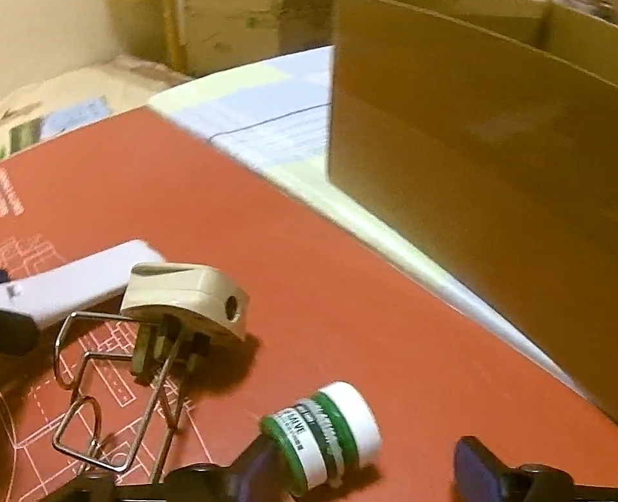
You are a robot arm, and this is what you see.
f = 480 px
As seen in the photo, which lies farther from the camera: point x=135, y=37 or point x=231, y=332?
point x=135, y=37
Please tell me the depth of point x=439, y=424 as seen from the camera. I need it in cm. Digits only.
17.8
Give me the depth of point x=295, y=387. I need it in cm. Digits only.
19.2
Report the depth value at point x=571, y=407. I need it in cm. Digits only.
18.2
